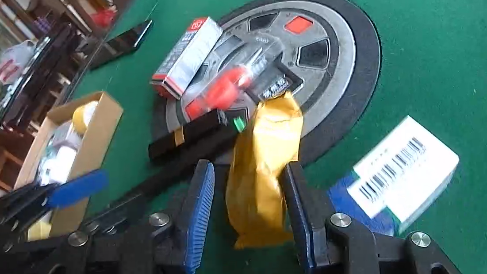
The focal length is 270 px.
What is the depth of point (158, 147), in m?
0.215
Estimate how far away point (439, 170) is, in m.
0.089
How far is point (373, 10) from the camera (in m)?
0.217
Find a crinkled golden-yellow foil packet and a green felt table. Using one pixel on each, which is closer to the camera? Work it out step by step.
Crinkled golden-yellow foil packet: at (264, 169), depth ≈ 11.7 cm
Green felt table: at (450, 14), depth ≈ 17.2 cm
Comparison: 11.7 < 17.2
Closer: crinkled golden-yellow foil packet
